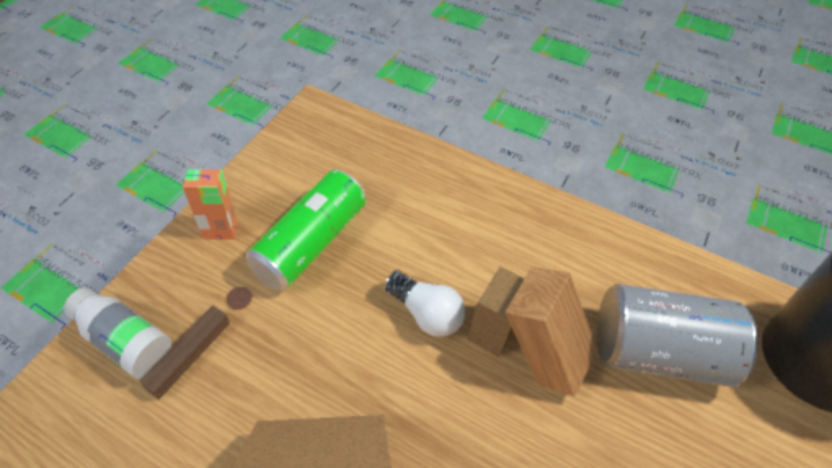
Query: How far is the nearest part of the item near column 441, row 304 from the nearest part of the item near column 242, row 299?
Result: 5.2 inches
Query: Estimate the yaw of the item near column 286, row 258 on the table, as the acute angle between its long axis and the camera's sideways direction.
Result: 56 deg
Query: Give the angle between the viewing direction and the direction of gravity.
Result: 35 deg
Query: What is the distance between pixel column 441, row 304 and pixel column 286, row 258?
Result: 5.9 inches
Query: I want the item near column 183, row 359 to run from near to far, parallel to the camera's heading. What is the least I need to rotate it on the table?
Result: 28 deg
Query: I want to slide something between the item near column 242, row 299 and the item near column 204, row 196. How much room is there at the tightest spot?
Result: 2.3 inches
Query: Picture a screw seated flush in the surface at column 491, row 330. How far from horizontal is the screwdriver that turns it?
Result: 0 deg
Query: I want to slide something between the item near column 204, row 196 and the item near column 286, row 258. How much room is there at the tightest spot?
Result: 1.6 inches
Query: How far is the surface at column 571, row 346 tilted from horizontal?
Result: 61 deg
